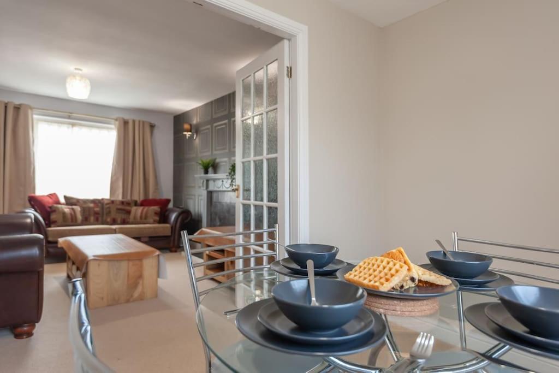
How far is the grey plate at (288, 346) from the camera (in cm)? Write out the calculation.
Edges: (235, 320), (385, 337)
True size parallel to the image plane ≈ 27.3 cm
Size in the image = √((385 − 235)² + (337 − 320)²) = 151 px
Focal length ≈ 340 px
Distance = focal length × true size ÷ size in the image = 340 × 27.3 ÷ 151 = 61.5 cm
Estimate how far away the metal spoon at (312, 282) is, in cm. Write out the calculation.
Edges: (309, 259), (314, 305)
True size parallel to the image plane ≈ 9.9 cm
Size in the image = √((314 − 309)² + (305 − 259)²) = 46 px
Distance = focal length × true size ÷ size in the image = 340 × 9.9 ÷ 46 = 73.2 cm
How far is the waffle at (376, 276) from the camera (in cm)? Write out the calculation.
Edges: (344, 278), (407, 267)
True size parallel to the image plane ≈ 16.8 cm
Size in the image = √((407 − 344)² + (278 − 267)²) = 64 px
Distance = focal length × true size ÷ size in the image = 340 × 16.8 ÷ 64 = 89.2 cm
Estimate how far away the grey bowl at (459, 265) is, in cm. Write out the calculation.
Edges: (426, 255), (492, 262)
True size parallel to the image plane ≈ 20.5 cm
Size in the image = √((492 − 426)² + (262 − 255)²) = 66 px
Distance = focal length × true size ÷ size in the image = 340 × 20.5 ÷ 66 = 105.6 cm
